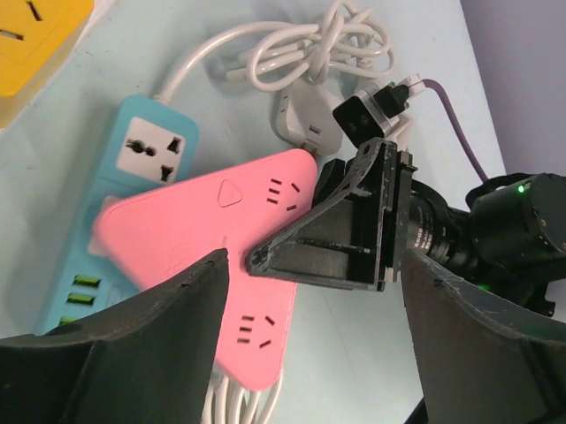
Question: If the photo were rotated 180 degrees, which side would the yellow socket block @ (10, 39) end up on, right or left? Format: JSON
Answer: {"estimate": "right"}

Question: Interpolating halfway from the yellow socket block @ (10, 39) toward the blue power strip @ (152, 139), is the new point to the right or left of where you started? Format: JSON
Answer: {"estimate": "right"}

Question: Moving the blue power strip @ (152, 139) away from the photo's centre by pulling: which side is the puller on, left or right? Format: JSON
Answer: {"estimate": "left"}

